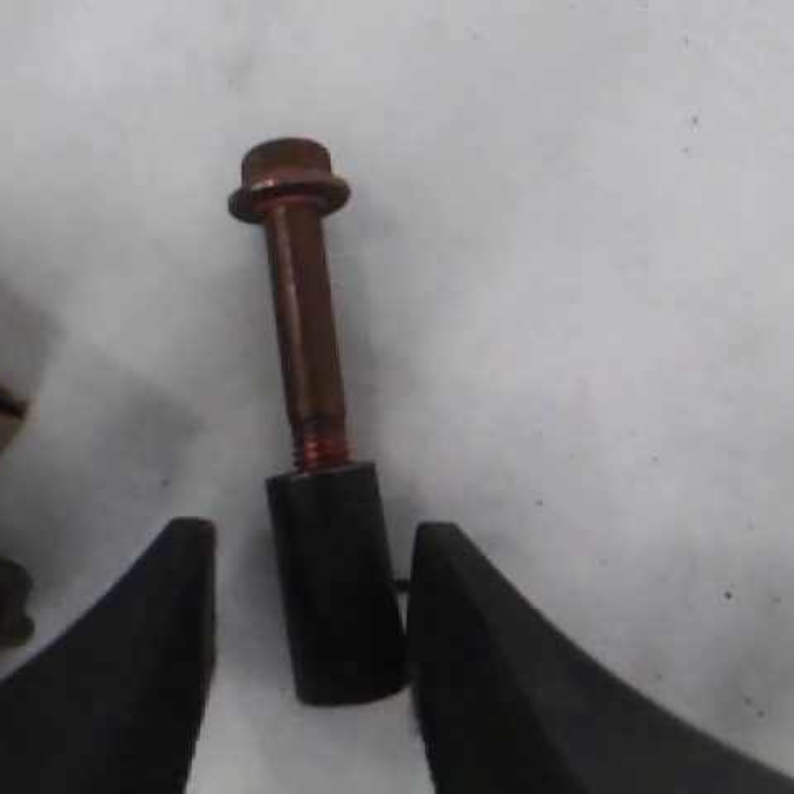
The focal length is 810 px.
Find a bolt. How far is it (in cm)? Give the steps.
Position in the image: (291, 189)
Opposite edges: (288, 419), (289, 139)
Size in pixels = sqrt((289 - 288)^2 + (419 - 139)^2) = 280 px
Real size ≈ 4.5 cm
Depth = focal length * real size / size in pixels = 810 * 4.5 / 280 = 13.0 cm
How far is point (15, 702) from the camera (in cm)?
7.0
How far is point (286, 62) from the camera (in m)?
0.148
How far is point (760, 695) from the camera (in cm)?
13.5
